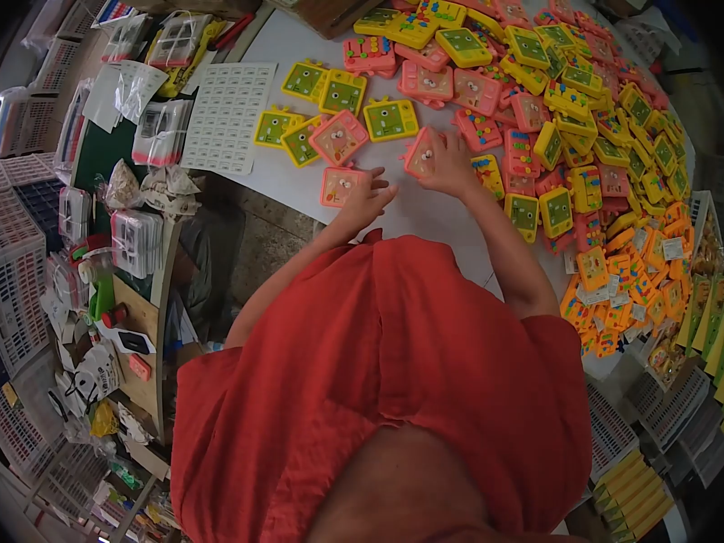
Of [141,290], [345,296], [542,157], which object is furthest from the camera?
[141,290]

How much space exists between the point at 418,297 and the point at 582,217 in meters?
0.550

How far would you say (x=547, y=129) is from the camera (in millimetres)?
406

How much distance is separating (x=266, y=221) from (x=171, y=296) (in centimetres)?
59.1

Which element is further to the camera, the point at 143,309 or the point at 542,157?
the point at 143,309

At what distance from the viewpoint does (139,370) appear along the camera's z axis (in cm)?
76.4

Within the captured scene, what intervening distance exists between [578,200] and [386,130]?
0.462 metres

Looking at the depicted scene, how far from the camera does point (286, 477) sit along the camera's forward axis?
0.140 m

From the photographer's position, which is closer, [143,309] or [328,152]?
[328,152]

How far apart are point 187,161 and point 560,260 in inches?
39.34

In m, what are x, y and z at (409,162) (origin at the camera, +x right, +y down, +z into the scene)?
(0.092, -0.209, 0.498)

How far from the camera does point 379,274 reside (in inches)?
10.99

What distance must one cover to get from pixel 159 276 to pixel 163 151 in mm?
371

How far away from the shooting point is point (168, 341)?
0.964 m

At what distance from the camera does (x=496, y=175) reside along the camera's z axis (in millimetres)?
535

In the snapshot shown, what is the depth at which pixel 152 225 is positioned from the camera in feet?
1.896

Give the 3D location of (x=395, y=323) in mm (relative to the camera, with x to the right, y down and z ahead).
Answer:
(29, 45, 237)

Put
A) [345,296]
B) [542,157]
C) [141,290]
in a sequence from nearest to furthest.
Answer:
1. [345,296]
2. [542,157]
3. [141,290]

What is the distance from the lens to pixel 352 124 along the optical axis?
1.645 ft

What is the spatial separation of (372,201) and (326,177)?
181mm

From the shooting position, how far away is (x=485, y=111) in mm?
455

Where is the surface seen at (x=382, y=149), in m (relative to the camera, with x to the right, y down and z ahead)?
(0.045, -0.264, 0.556)
